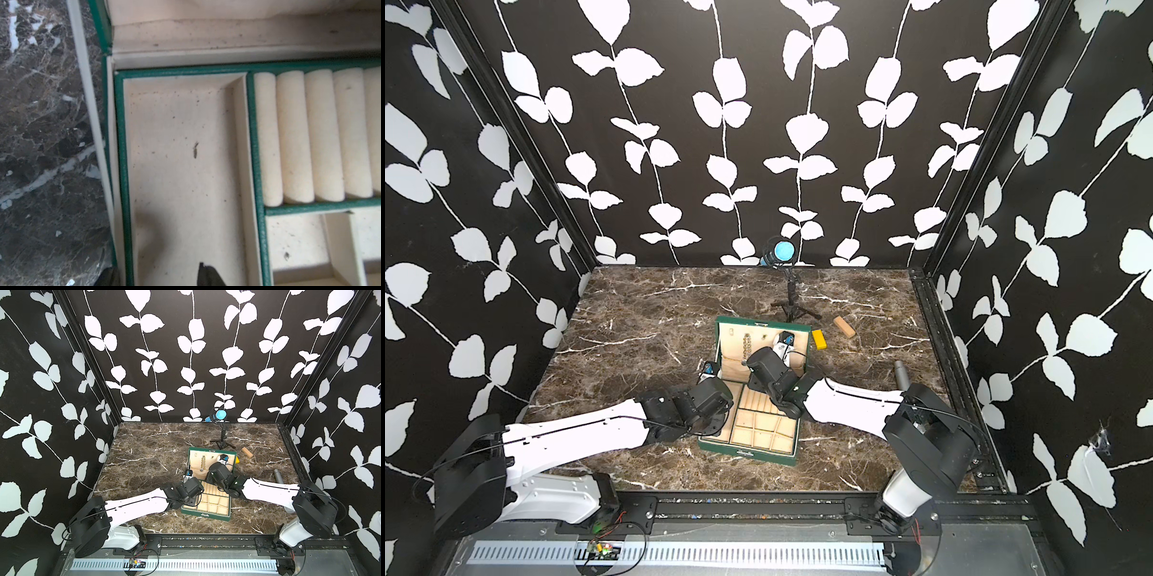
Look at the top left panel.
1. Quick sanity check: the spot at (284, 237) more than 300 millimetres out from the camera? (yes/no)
No.
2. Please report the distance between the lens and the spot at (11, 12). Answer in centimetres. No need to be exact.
About 15 centimetres.
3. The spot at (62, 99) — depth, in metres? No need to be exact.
About 0.15 metres.
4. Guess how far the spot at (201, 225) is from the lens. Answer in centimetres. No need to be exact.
About 13 centimetres.
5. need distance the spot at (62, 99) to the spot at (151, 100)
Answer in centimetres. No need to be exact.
About 8 centimetres.
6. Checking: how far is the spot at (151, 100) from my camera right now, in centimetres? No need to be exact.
About 13 centimetres.
